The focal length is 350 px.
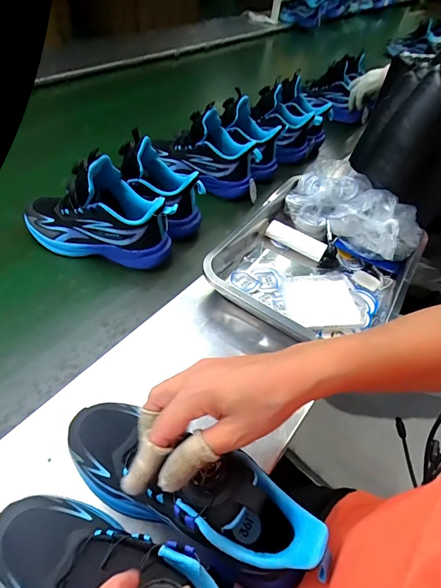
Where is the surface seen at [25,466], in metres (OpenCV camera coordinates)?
(-0.196, 0.173, 0.356)

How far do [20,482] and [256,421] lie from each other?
263 mm

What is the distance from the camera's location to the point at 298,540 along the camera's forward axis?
25.3 cm

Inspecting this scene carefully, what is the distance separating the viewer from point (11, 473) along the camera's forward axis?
13.86 inches

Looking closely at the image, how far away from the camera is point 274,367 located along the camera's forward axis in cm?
25.4

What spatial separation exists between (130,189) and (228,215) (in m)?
0.221

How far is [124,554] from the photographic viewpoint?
249 millimetres

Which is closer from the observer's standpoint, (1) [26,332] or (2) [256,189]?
(1) [26,332]

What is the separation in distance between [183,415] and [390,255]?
412mm

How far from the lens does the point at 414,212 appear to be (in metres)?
0.605

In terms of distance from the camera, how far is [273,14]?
7.542 ft

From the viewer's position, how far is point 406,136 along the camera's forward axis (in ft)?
1.891

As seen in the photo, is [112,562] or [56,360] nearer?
[112,562]

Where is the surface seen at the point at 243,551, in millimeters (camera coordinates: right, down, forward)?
(17, 186, 256)

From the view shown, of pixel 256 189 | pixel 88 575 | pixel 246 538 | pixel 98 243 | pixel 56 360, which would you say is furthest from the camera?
pixel 256 189

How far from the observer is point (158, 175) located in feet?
2.022

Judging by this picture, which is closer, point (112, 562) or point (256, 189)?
point (112, 562)

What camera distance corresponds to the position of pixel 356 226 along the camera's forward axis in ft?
1.906

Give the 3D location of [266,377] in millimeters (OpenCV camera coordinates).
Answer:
(32, 58, 248)

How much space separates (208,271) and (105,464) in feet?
0.867

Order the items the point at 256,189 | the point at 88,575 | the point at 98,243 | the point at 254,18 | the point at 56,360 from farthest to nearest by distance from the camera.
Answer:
1. the point at 254,18
2. the point at 256,189
3. the point at 98,243
4. the point at 56,360
5. the point at 88,575

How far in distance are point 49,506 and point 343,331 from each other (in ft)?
1.250

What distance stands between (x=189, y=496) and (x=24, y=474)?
0.193m
